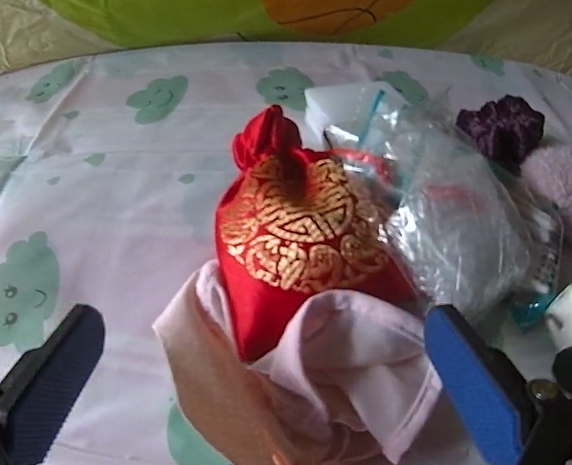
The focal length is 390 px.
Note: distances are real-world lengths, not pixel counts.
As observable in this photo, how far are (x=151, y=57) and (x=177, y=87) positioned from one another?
2.45 inches

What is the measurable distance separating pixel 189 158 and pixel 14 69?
0.260m

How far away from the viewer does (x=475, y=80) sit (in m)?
0.296

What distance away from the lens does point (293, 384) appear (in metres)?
0.116

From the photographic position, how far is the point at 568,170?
6.84 inches

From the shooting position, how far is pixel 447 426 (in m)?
0.124

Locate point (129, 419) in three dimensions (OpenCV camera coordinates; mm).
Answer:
(-57, 71, 123)

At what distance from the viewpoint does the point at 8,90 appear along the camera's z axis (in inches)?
10.96

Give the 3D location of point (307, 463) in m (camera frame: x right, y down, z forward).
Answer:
(0.008, 0.074, 0.108)

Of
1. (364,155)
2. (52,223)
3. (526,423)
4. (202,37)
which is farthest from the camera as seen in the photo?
(202,37)

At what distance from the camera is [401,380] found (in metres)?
0.122

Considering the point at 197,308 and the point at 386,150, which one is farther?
the point at 386,150

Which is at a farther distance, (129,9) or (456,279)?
(129,9)

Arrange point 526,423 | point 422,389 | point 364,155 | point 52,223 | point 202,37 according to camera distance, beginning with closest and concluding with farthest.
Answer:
point 526,423 < point 422,389 < point 364,155 < point 52,223 < point 202,37

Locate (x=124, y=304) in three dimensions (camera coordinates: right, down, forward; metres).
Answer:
(-0.069, 0.032, 0.154)

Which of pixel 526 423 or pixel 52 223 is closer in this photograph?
pixel 526 423

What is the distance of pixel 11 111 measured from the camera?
25.4cm

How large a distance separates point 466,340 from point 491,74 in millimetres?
313

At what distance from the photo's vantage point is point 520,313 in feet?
0.480

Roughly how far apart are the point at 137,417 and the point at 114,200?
11.6cm

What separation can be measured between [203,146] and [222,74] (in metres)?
0.095

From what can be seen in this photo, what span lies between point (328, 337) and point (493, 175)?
8.9cm

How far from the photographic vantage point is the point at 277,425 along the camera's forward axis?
113mm
